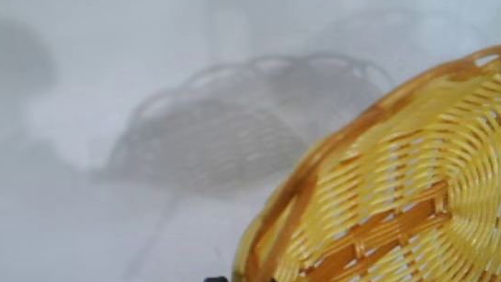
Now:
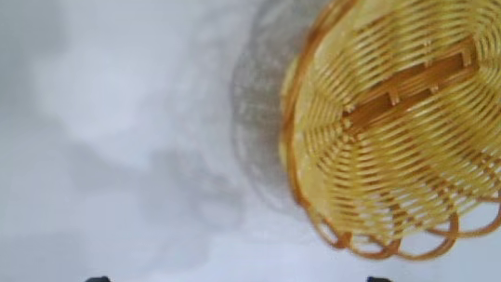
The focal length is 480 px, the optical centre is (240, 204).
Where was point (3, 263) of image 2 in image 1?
out of view
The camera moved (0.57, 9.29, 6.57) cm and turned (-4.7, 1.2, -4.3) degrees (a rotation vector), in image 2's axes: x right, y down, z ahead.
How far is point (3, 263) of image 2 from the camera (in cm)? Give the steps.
Same point in image 1: out of view, so can't triangulate
Depth ≈ 20.1 cm
